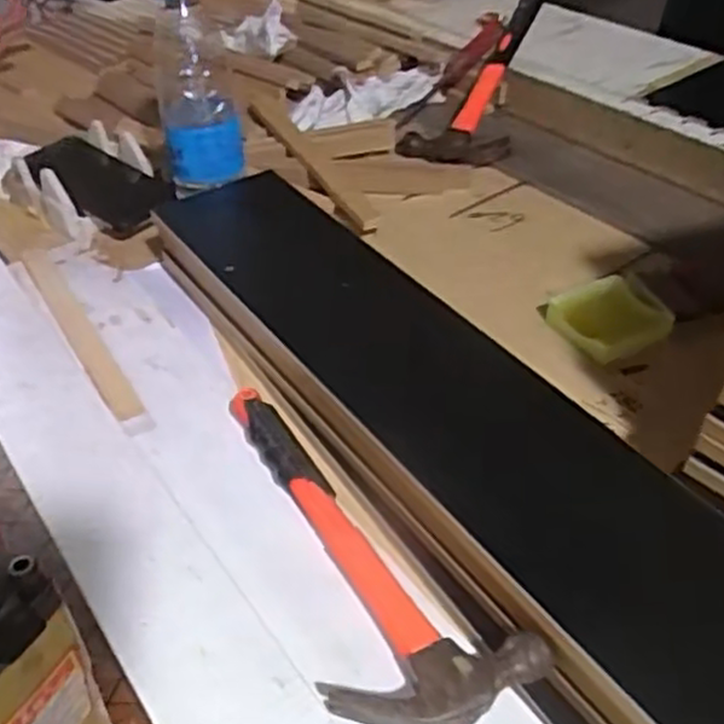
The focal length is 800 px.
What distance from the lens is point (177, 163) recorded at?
695 mm

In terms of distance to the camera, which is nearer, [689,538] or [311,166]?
[689,538]

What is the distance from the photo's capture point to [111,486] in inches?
17.93

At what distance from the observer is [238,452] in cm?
50.6

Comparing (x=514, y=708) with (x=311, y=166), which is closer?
(x=514, y=708)

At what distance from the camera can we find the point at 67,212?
2.364 ft

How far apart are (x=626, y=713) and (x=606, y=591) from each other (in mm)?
299

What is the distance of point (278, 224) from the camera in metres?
0.604

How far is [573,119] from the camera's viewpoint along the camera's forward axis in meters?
0.823

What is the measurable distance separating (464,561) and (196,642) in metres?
0.147

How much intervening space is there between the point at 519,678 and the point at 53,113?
0.816 meters

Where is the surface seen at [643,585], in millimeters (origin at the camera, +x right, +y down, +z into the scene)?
(221, 177, 631)

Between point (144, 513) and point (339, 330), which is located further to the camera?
point (339, 330)

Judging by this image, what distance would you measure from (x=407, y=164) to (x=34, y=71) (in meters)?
0.518

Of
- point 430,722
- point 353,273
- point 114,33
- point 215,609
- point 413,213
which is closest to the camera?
point 430,722

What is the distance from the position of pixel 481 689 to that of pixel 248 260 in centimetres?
35.6

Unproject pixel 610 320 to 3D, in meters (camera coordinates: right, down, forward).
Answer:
(0.185, -0.029, 0.619)

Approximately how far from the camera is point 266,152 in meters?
0.806

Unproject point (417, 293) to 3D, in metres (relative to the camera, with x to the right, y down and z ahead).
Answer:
(0.038, -0.046, 0.565)

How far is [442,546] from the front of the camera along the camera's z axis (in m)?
0.434

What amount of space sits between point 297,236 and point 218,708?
1.138ft

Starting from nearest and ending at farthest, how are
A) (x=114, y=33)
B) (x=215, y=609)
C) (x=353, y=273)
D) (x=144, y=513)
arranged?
(x=215, y=609), (x=144, y=513), (x=353, y=273), (x=114, y=33)

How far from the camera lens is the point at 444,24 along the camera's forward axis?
45.90 inches
